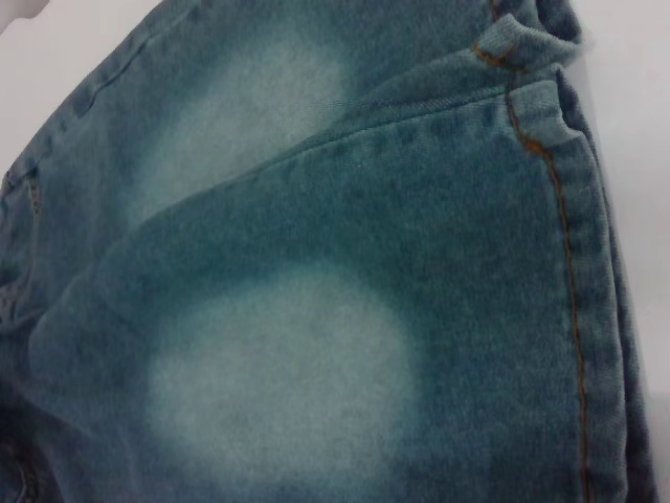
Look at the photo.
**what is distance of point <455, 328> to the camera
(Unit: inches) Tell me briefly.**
The estimated depth of point <455, 328> from the camera is 8.8in.

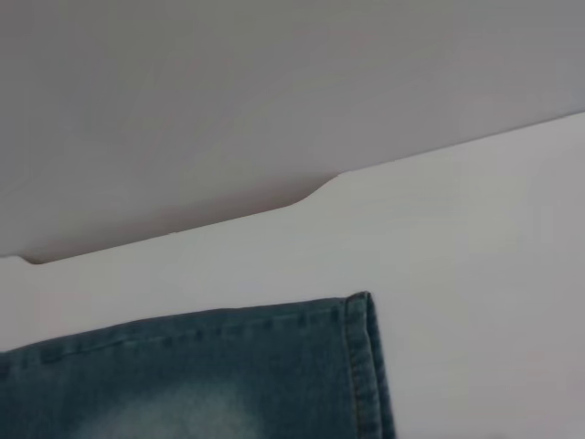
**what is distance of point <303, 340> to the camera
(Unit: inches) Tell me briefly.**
The estimated depth of point <303, 340> from the camera is 15.8in.

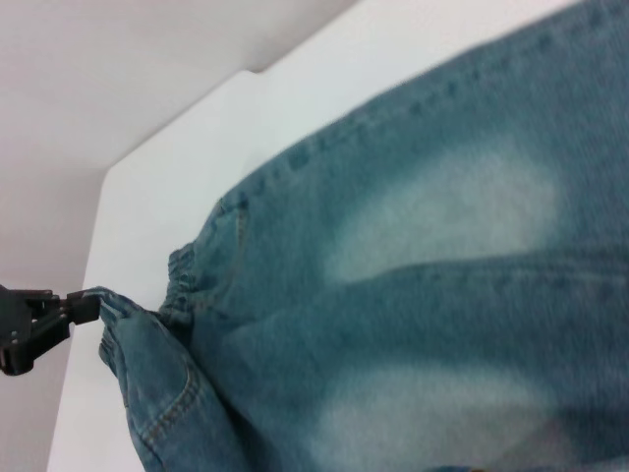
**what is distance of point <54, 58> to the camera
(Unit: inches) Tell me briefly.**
The estimated depth of point <54, 58> from the camera is 22.7in.

